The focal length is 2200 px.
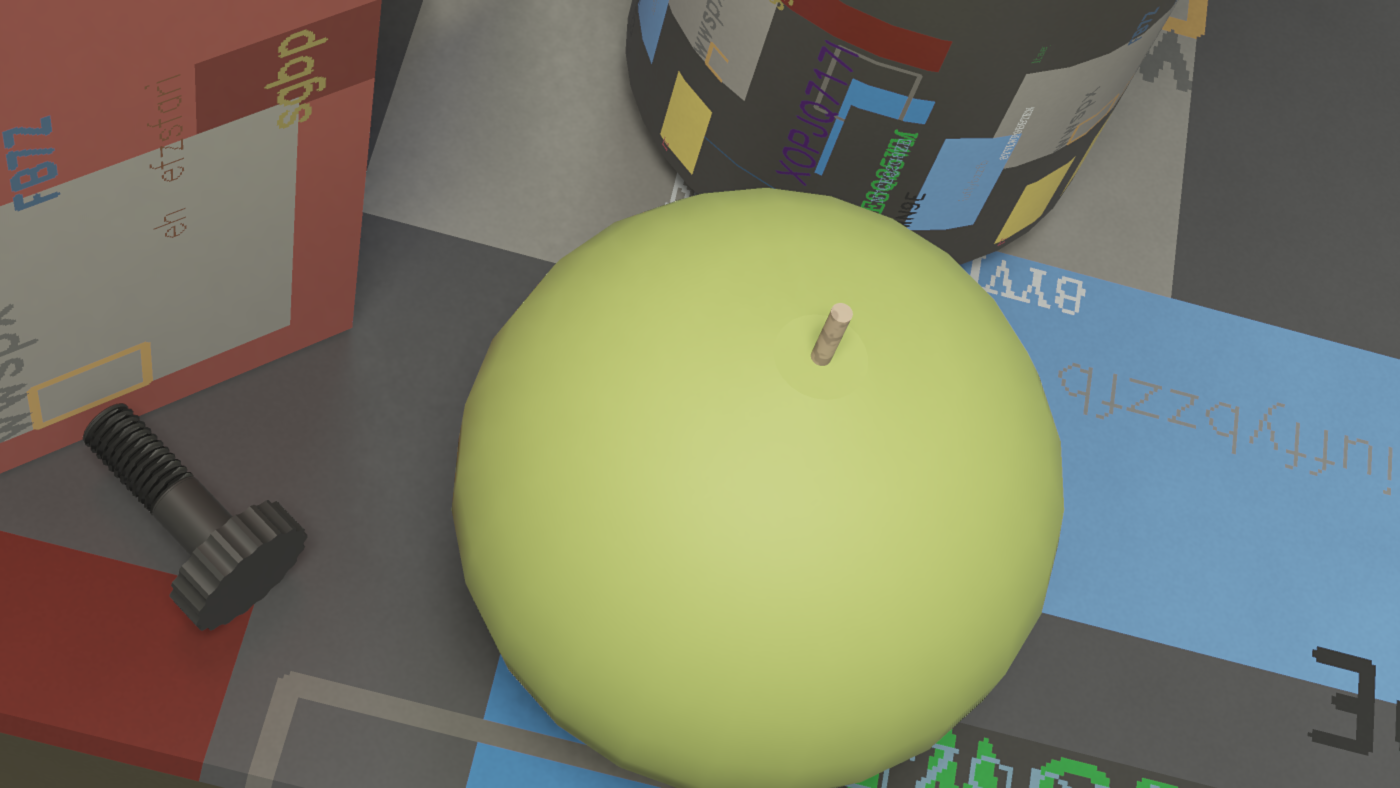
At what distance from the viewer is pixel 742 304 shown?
0.258 m

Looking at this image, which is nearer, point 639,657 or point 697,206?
point 639,657

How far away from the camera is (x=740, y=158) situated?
12.95 inches

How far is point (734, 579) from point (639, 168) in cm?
11.8

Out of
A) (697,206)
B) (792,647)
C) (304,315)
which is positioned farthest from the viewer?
(304,315)

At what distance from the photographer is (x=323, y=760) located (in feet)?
0.971

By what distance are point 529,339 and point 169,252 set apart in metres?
0.050

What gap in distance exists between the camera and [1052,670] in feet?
1.057

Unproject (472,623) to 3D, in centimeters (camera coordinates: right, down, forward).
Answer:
(-3.2, 3.2, 30.9)

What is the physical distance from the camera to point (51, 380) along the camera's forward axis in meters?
0.292

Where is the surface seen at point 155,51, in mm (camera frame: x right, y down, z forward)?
(-60, -38, 244)

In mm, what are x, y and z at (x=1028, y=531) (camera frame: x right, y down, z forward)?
(39, 17, 264)

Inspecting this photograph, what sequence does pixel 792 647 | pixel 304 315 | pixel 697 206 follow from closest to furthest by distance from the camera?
pixel 792 647, pixel 697 206, pixel 304 315

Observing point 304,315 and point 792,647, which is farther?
point 304,315

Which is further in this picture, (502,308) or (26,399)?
(502,308)

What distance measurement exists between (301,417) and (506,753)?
59 millimetres

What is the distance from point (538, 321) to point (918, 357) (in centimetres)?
4.7

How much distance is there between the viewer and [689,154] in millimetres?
338

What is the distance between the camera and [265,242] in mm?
292

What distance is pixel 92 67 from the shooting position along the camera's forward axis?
0.240m

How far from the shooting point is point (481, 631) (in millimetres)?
309

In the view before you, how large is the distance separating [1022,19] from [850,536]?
8.0 centimetres

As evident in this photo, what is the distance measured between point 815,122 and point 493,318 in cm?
5.8
